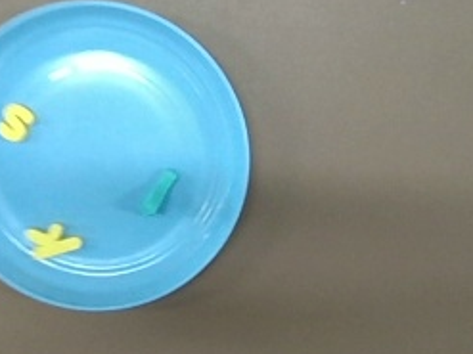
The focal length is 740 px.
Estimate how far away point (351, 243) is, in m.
0.492
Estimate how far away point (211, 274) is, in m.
0.500
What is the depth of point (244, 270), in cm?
49.8
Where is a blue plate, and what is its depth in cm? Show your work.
Position in the image: (92, 136)
Edges: (91, 0), (91, 309)
Apparent size = 309 - 0 = 309 px
True size ≈ 19.7 cm
Distance from the camera = focal length · true size / apparent size = 740 · 19.7 / 309 = 47.2 cm
